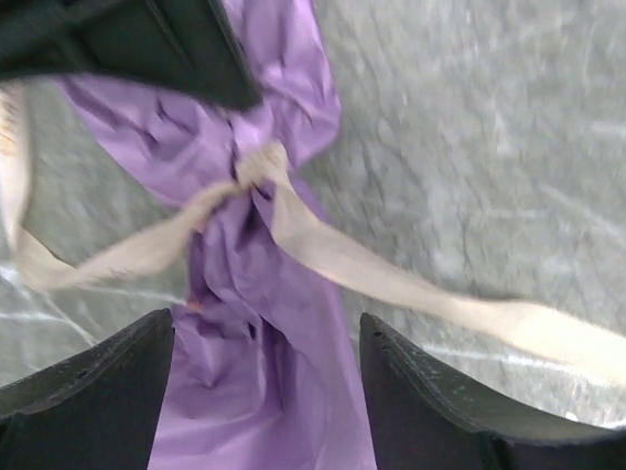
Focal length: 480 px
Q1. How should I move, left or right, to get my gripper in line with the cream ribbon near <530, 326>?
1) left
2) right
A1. 2

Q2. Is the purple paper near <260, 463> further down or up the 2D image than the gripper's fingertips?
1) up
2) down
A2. 2

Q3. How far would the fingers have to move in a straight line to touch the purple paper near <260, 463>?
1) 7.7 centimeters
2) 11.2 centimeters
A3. 2

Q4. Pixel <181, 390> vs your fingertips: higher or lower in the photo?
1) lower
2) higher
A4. 1

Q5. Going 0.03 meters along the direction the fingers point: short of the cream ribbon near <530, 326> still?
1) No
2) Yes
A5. 2

